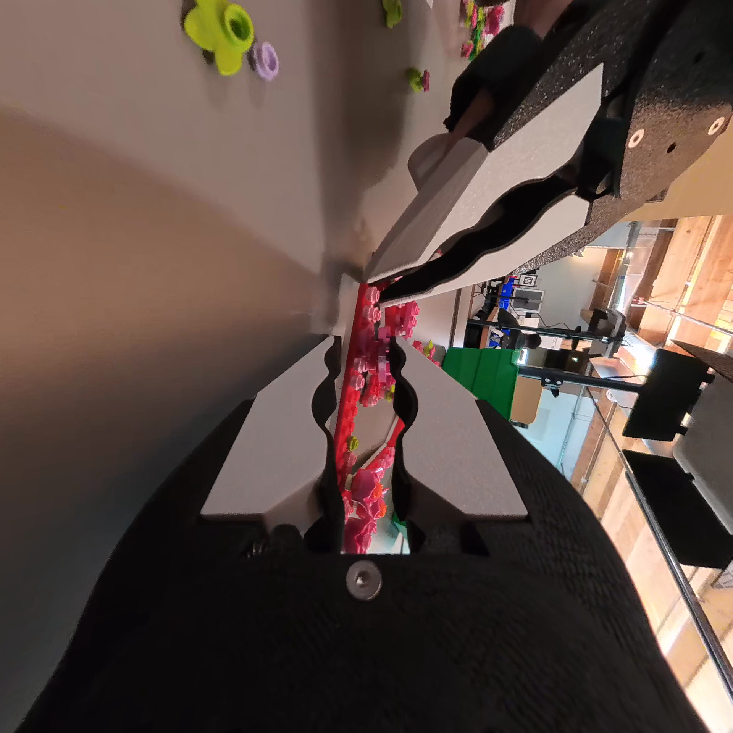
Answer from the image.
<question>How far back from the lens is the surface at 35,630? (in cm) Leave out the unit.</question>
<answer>6.5</answer>
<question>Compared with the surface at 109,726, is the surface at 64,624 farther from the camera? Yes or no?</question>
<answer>yes</answer>
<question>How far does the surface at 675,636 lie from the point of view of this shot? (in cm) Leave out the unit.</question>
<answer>336.2</answer>
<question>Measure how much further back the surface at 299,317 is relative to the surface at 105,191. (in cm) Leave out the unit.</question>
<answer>6.6</answer>
